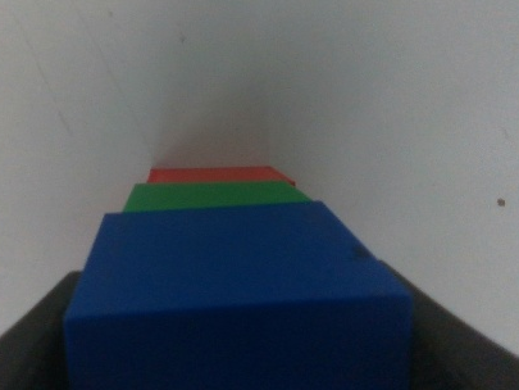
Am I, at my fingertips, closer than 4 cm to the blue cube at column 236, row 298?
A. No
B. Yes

B.

